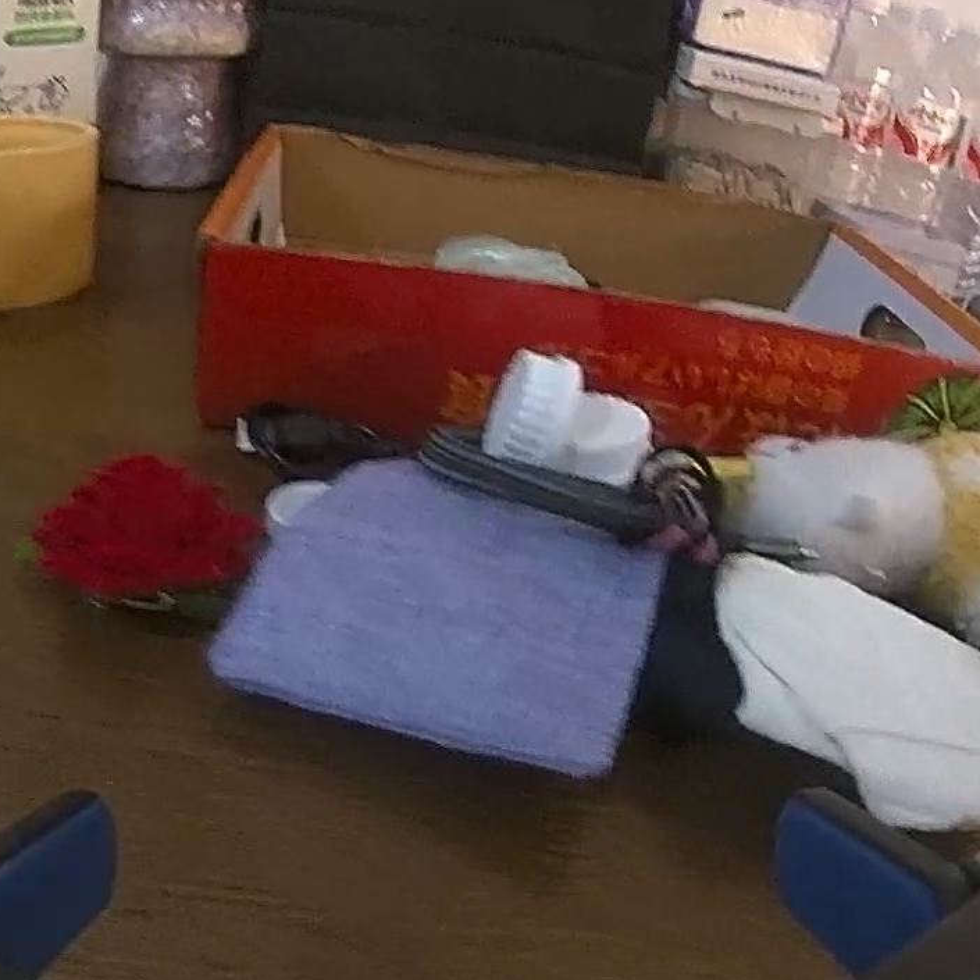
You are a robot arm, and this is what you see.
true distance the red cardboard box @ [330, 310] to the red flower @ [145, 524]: 12 centimetres
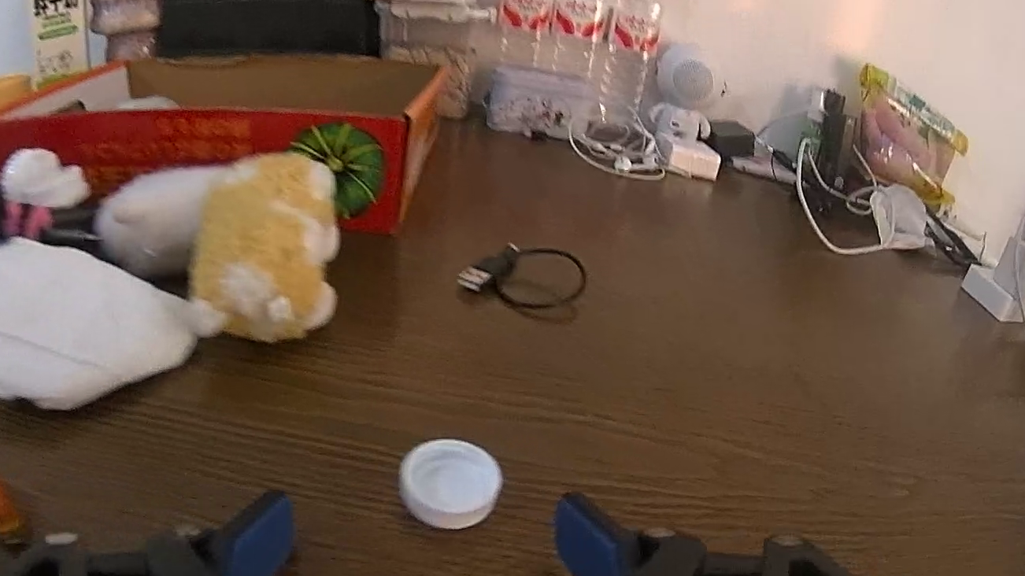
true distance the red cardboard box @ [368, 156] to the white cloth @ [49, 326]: 19 centimetres
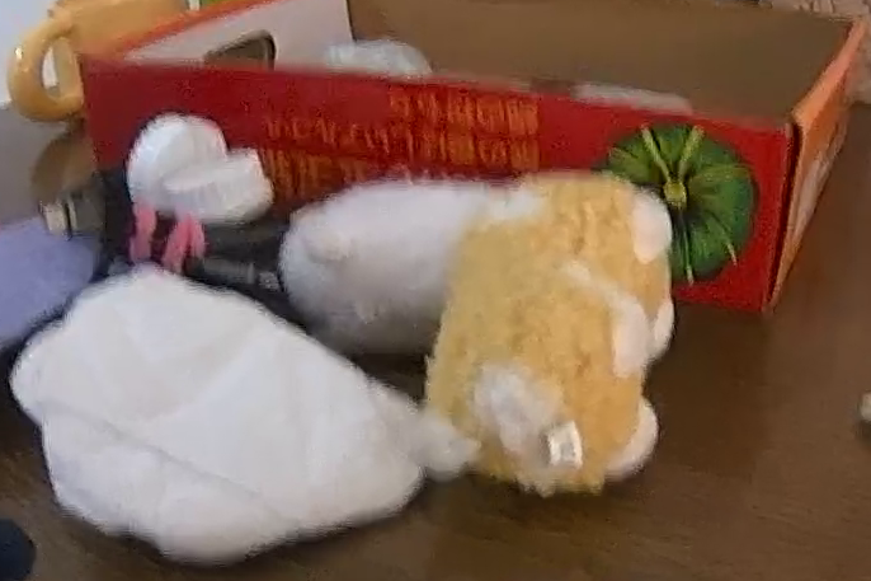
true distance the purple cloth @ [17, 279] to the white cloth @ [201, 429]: 12 centimetres
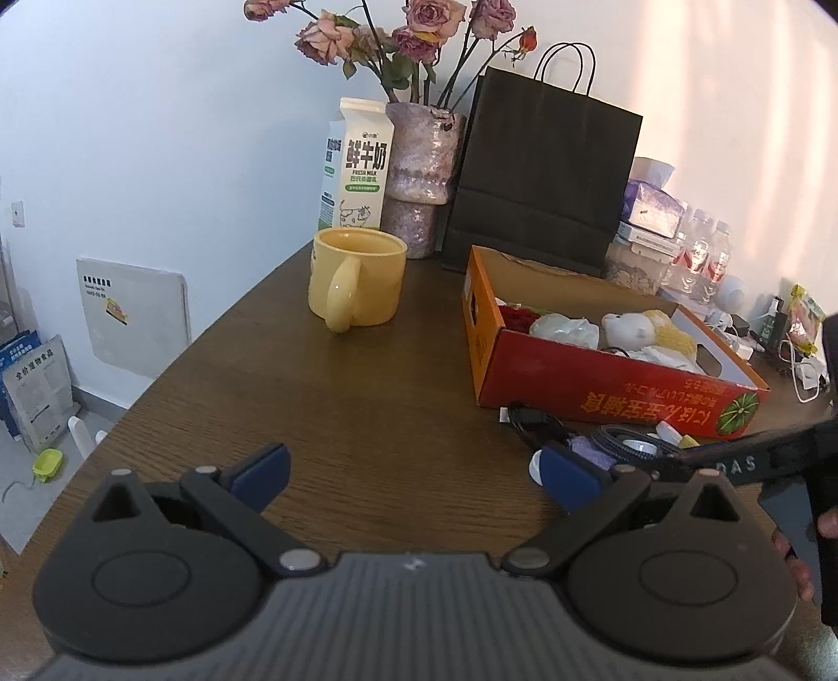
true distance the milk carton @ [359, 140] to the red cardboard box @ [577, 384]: 41 centimetres
